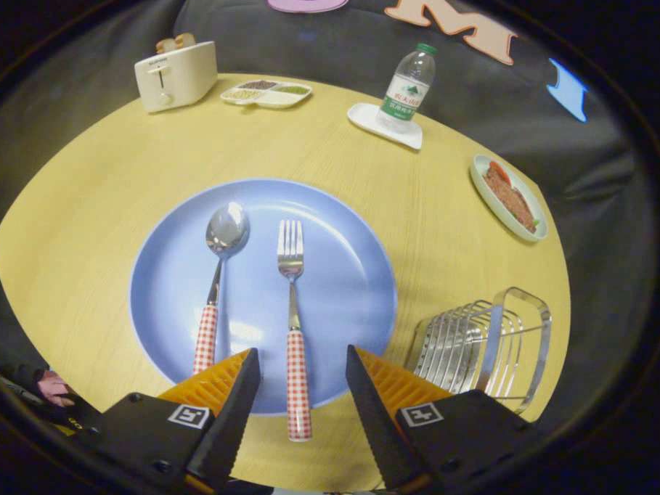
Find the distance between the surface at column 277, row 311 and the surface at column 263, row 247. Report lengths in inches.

Close to 2.5 inches.

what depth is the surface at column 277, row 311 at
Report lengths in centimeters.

Depth: 17.4 centimeters.

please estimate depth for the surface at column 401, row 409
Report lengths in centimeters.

Close to 6.5 centimeters.

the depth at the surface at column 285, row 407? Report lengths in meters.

0.119 meters.

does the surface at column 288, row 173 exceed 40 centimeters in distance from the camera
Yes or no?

no

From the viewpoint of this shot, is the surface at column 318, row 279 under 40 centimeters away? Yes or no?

yes

